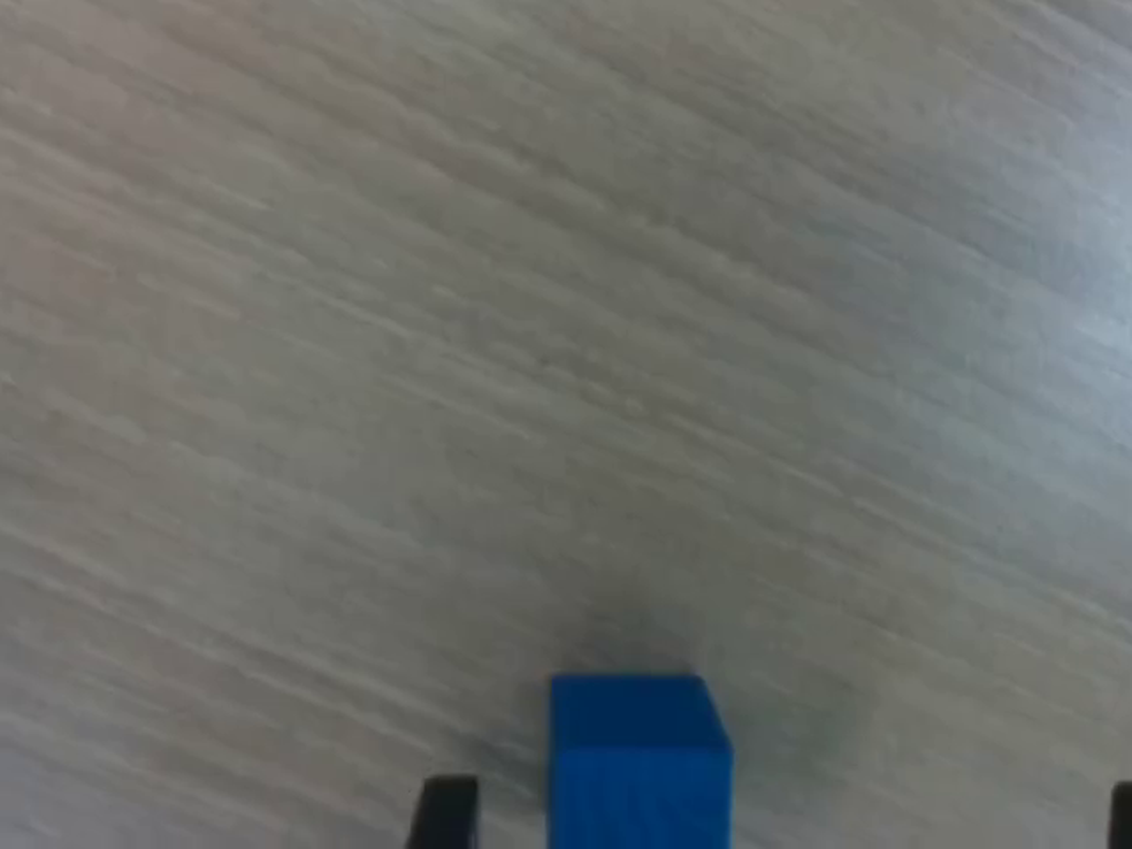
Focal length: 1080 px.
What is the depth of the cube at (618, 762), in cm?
14.9
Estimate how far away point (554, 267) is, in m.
0.16
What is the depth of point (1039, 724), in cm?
18.5
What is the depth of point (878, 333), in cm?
17.0
